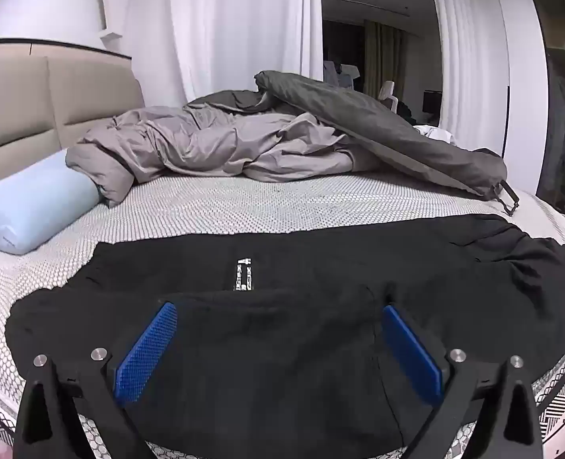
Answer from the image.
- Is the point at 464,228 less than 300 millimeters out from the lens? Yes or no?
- No.
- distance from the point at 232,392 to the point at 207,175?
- 710 millimeters.
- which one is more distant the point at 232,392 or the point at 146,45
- The point at 146,45.
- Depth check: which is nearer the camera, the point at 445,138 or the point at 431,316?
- The point at 431,316.
